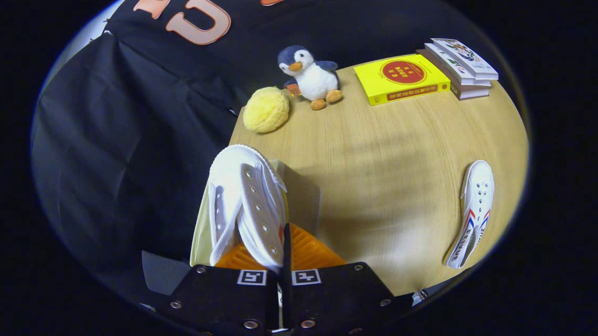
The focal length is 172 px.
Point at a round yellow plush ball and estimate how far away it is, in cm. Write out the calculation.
Location: (265, 110)
Opposite edges: (243, 110), (290, 110)
Span in pixels = 290 − 243 = 47 px
Actual span ≈ 14.5 cm
Distance from the camera = focal length × actual span / span in pixels = 172 × 14.5 / 47 = 53.1 cm
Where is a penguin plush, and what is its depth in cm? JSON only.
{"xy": [310, 78], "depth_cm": 43.2}
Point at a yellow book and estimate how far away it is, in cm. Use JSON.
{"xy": [401, 78], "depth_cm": 32.6}
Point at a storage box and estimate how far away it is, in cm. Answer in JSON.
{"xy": [199, 232], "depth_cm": 29.9}
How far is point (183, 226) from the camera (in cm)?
79.6
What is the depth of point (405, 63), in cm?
33.5
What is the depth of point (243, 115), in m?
0.534
